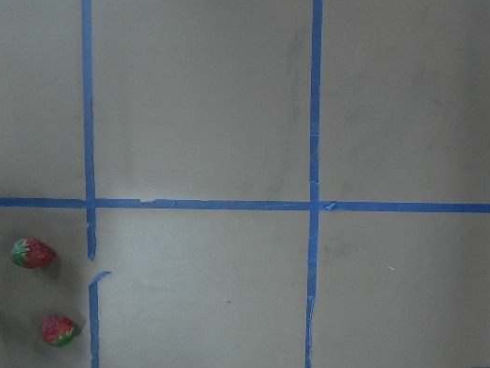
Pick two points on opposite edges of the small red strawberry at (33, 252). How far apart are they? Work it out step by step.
Actual size ≈ 3.1 cm
Edge pixels: (33, 239), (33, 268)
Size in the image = 268 − 239 = 29 px
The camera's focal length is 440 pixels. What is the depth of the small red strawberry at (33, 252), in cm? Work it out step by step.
Depth = focal length × actual size ÷ size in the image = 440 × 3.1 ÷ 29 = 47.0 cm
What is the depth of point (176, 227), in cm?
48.2
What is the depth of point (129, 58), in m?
0.463
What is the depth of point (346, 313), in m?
0.494
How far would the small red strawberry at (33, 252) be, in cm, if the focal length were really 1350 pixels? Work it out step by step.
Depth = focal length × actual size ÷ size in the image = 1350 × 3.1 ÷ 29 = 144.3 cm
